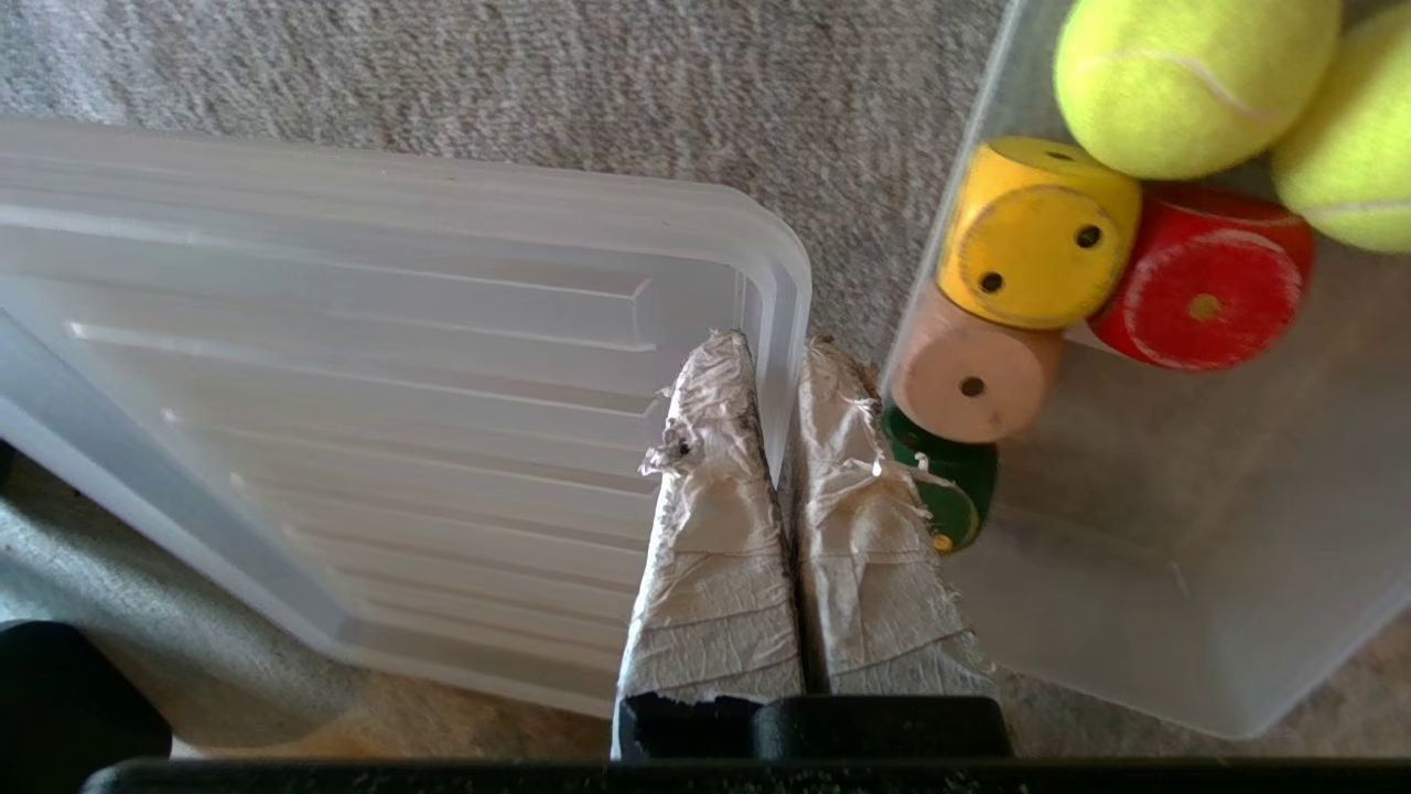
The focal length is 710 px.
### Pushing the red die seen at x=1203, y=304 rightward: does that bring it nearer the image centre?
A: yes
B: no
B

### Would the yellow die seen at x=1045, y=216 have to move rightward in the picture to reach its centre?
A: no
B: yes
A

